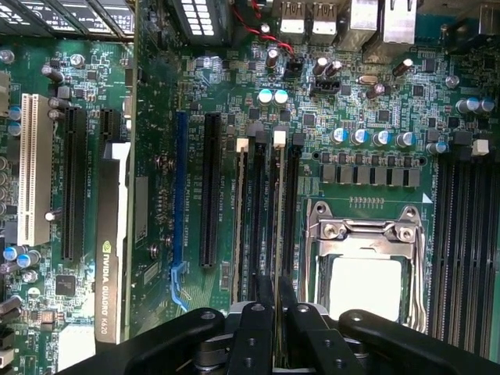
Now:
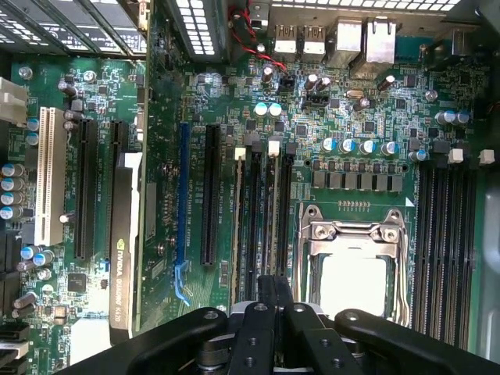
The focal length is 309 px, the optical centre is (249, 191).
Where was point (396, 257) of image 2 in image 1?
[412, 258]
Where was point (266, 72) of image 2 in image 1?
[271, 55]
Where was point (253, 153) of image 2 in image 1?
[257, 144]
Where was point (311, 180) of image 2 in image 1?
[320, 175]
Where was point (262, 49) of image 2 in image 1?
[267, 30]
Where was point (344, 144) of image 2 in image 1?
[356, 134]
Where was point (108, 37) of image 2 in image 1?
[98, 17]
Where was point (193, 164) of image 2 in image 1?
[191, 157]
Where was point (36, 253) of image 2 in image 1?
[20, 254]
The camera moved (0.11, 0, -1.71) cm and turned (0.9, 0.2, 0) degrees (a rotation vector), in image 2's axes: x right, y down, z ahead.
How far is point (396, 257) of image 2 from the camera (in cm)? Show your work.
Match in image 1: (412, 258)
Lens distortion: small
Without the rotation = (412, 258) rotated by (-0.9, -0.2, 0) degrees = (411, 263)
Shift in x = 411 - 396 = 15 px
Pixels from centre = 411 - 249 = 162 px
Depth = (focal length · move right - pixels from centre · move ahead) / shift = (309 · 0.11 - 162 · (-1.71)) / 15 = (33.99 - (-277.02)) / 15 = 311.01 / 15 = 20.7 cm
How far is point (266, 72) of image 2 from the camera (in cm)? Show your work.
Match in image 1: (271, 55)
Lens distortion: small
Without the rotation = (271, 55) rotated by (-0.9, -0.2, 0) degrees = (270, 61)
Shift in y = 61 - 72 = -11 px
Pixels from centre = 61 - 191 = -130 px
Depth = (focal length · move down - pixels from centre · move ahead) / shift = (309 · 0 - (-130) · (-1.71)) / (-11) = (0 - 222.3) / (-11) = -222.3 / (-11) = 20.2 cm
